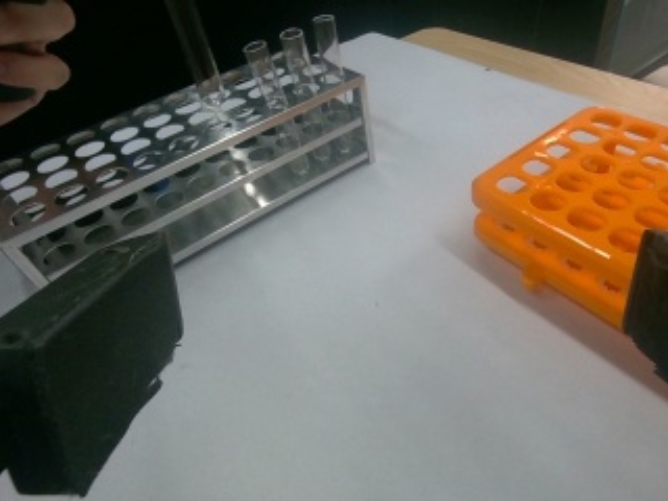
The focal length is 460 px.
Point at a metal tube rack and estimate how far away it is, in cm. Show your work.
Pixel: (180, 170)
Edge pixels: (0, 248), (366, 100)
Apparent size = sqrt((366 - 0)^2 + (248 - 100)^2) = 395 px
Actual size ≈ 24.4 cm
Depth = focal length * actual size / apparent size = 460 * 24.4 / 395 = 28.4 cm
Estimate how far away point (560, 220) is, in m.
0.226
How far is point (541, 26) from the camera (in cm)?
133.9
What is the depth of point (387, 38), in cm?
57.4
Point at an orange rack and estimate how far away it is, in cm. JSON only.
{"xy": [616, 176], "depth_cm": 24.5}
